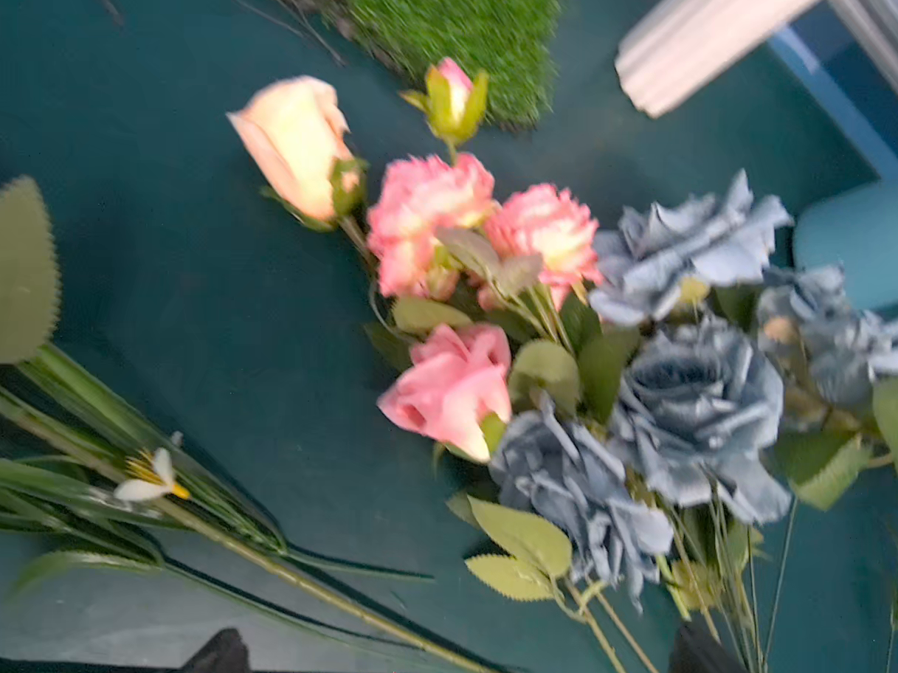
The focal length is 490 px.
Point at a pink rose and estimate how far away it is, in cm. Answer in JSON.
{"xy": [440, 402], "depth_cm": 20.7}
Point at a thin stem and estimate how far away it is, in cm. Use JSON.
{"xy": [592, 623], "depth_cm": 27.7}
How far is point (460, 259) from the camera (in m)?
0.217
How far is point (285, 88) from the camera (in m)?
0.203
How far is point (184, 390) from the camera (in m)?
0.212
